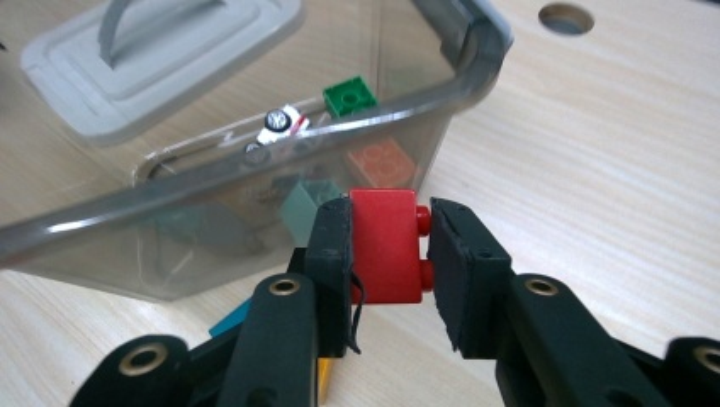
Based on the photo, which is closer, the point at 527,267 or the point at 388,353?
the point at 388,353

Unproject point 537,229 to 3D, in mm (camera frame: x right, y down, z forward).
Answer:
(119, 18, 245)

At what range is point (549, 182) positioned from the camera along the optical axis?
26.2 centimetres

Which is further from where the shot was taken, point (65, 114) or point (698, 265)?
point (65, 114)

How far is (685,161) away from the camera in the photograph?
26.4 centimetres

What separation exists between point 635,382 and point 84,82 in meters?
0.42

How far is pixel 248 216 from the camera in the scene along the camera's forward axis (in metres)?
0.17

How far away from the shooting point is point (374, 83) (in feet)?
0.95

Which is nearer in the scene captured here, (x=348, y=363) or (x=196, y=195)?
(x=196, y=195)

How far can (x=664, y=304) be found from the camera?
0.714 ft

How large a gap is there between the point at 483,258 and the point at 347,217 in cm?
3.5

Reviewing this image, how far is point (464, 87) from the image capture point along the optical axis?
0.441 feet

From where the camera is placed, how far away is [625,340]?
20.9 cm

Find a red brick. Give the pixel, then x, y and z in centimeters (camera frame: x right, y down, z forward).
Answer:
(386, 245), at (0.7, 1.2, 10.1)

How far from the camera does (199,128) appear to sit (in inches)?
11.89

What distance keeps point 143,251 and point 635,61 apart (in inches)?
15.46

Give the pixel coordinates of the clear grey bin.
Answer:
[255,182]

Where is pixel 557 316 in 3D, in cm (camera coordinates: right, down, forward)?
(3.3, 1.9, 6.1)

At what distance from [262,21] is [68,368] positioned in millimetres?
315
